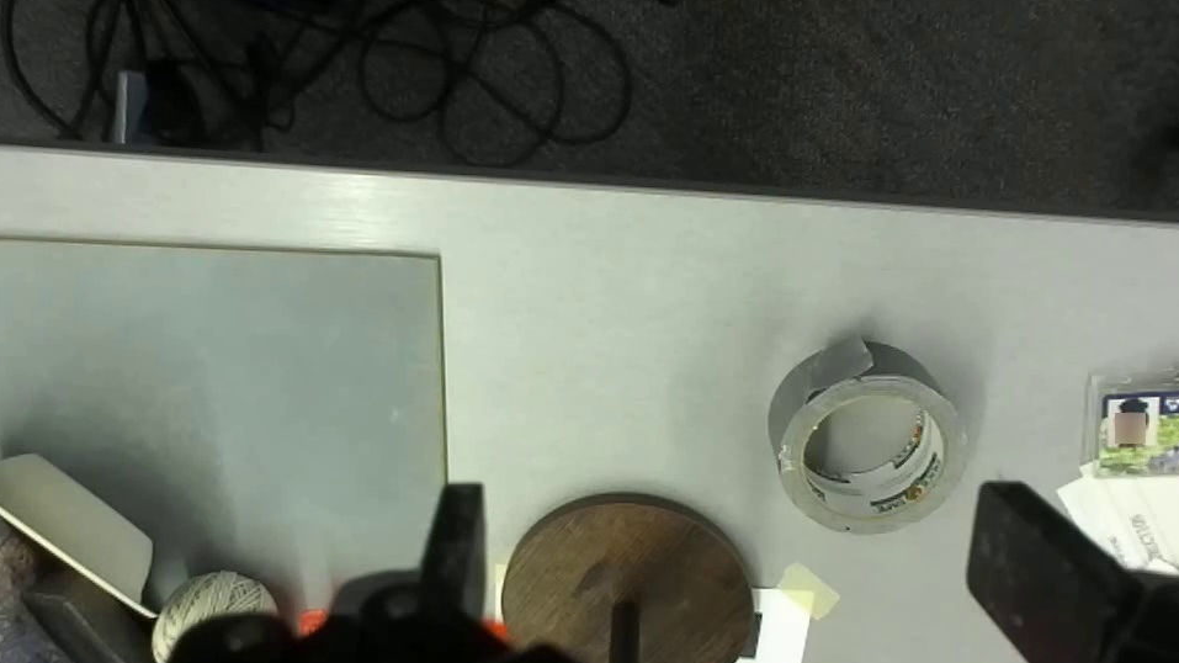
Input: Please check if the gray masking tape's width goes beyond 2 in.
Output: Yes.
